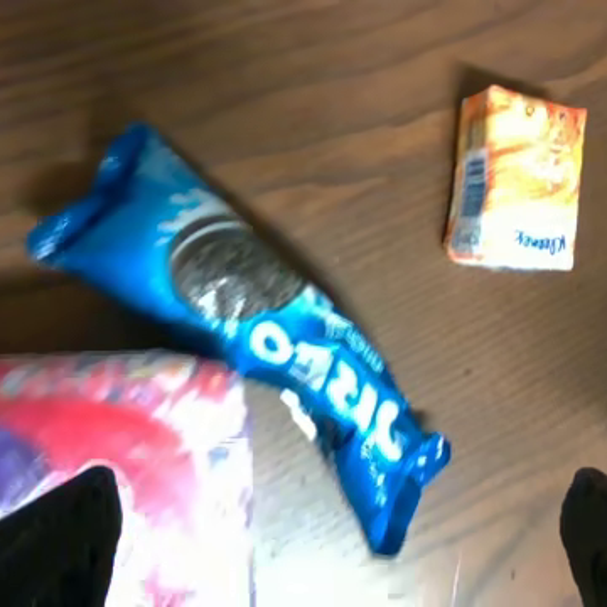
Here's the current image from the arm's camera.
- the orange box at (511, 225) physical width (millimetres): 52
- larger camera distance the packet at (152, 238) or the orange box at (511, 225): orange box
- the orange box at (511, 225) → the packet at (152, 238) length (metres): 0.139
